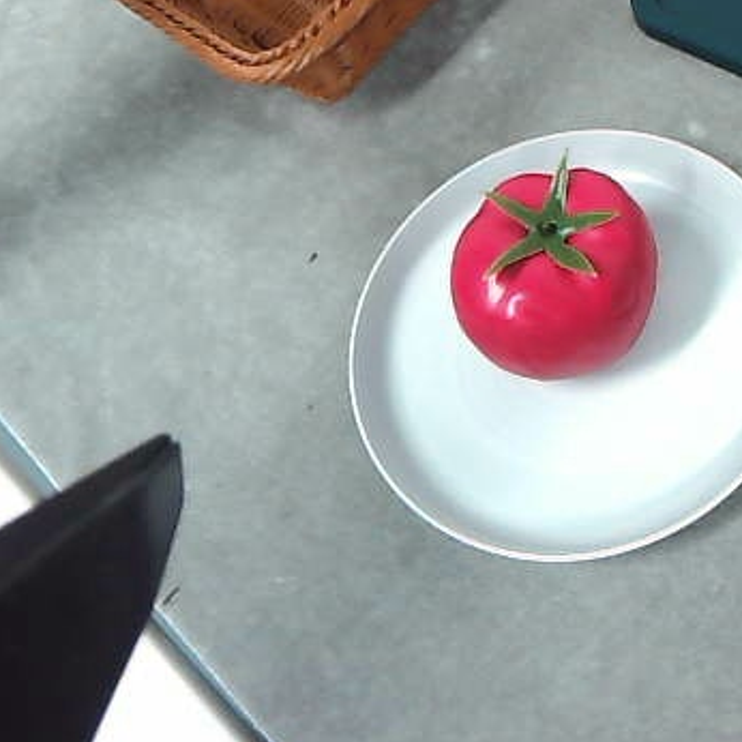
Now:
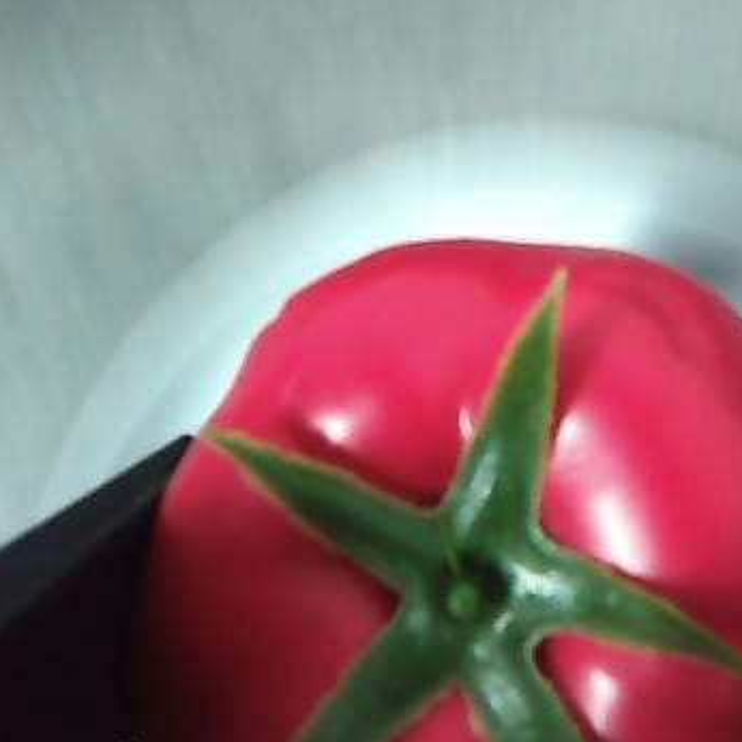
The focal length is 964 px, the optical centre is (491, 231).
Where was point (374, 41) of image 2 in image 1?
[472, 142]
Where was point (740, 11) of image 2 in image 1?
[621, 100]
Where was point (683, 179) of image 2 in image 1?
[602, 150]
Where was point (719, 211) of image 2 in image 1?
[618, 158]
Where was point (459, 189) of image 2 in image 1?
[515, 173]
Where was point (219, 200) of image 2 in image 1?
[412, 214]
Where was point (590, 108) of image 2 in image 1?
[566, 146]
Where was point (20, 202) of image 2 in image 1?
[322, 235]
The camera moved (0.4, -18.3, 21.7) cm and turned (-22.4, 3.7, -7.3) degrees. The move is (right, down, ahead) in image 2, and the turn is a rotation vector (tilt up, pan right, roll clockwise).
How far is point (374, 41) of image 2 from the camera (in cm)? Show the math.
Same point in image 1: (472, 142)
Lens distortion: small
With the camera's turn undone = (472, 142) rotated by (22.4, -3.7, 7.3) degrees = (442, -281)
Shift in y = -281 − 41 = -322 px
Pixels from centre = -281 − 231 = -512 px
Depth = (focal length × move down − pixels from centre × move ahead) / shift = (964 × (-18.3) − (-512) × 21.7) / (-322) = (-17641.2 − (-11110.4)) / (-322) = -6530.8 / (-322) = 20.3 cm
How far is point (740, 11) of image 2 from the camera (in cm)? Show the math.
Same point in image 1: (621, 100)
Lens distortion: small
With the camera's turn undone = (621, 100) rotated by (22.4, -3.7, 7.3) degrees = (615, -307)
Shift in y = -307 − 11 = -318 px
Pixels from centre = -307 − 231 = -538 px
Depth = (focal length × move down − pixels from centre × move ahead) / shift = (964 × (-18.3) − (-538) × 21.7) / (-318) = (-17641.2 − (-11674.6)) / (-318) = -5966.6 / (-318) = 18.8 cm
